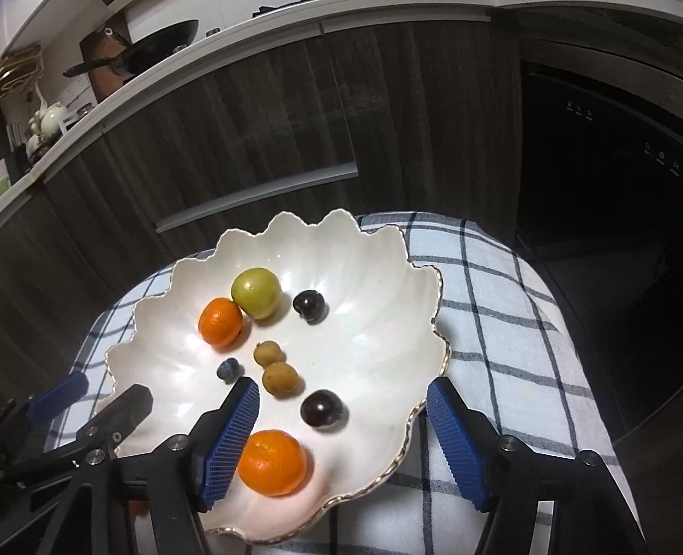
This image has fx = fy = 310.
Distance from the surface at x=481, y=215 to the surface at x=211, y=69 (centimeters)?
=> 74.3
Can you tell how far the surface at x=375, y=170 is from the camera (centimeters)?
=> 67.8
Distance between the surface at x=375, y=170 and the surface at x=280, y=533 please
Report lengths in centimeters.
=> 69.1
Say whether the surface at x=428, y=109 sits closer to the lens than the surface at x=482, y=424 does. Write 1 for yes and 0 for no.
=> 0
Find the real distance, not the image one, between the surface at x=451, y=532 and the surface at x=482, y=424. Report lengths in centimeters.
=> 11.2
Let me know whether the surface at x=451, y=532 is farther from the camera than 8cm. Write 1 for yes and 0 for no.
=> 1
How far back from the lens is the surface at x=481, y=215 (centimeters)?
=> 75.2
